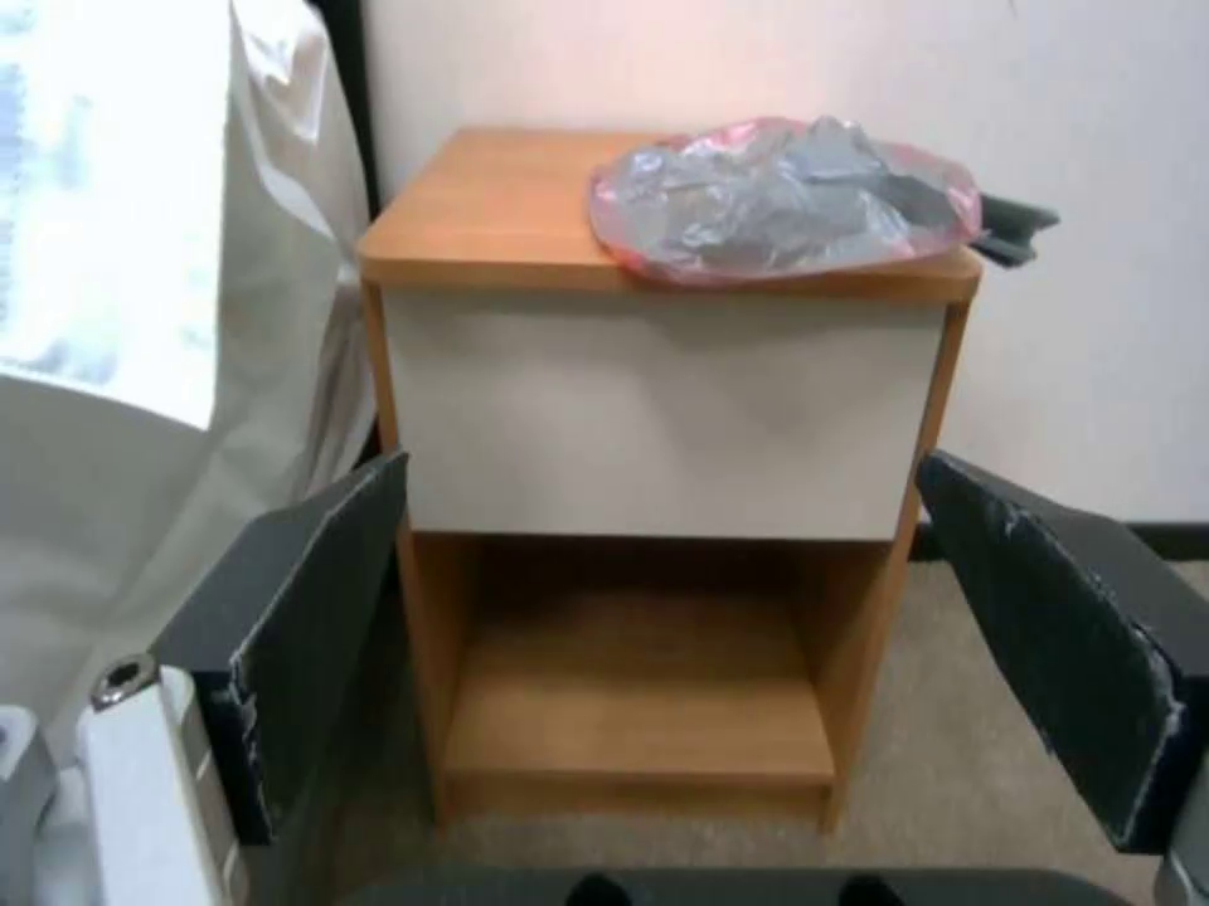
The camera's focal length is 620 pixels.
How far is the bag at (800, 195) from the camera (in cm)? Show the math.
Actual size ~ 23.5 cm
Edge pixels: (590, 217), (971, 179)
Apparent size = sqrt((971 - 590)**2 + (217 - 179)**2) = 383 px
Distance = focal length * actual size / apparent size = 620 * 23.5 / 383 = 38.0 cm
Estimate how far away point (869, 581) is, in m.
0.506
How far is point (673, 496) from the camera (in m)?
0.443
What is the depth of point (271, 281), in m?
0.234
